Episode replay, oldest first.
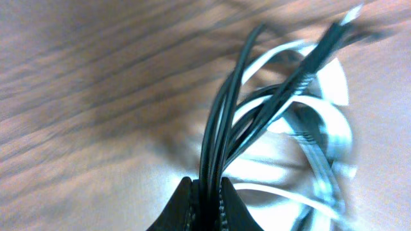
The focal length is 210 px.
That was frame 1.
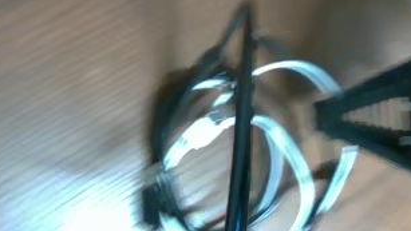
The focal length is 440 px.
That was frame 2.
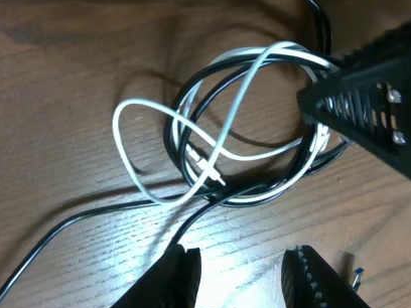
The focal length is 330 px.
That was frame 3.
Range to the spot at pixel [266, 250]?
Roughly 24.0 cm
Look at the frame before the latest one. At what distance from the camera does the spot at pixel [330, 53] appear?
Roughly 32.0 cm
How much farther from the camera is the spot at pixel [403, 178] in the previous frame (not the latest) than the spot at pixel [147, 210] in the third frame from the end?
22.3 cm
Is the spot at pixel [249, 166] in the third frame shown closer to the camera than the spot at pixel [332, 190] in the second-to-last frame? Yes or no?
Yes
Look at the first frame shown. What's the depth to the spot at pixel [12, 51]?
Roughly 12.0 cm
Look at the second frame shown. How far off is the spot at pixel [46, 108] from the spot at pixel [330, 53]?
Roughly 20.0 cm
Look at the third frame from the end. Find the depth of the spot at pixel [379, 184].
Roughly 15.6 cm
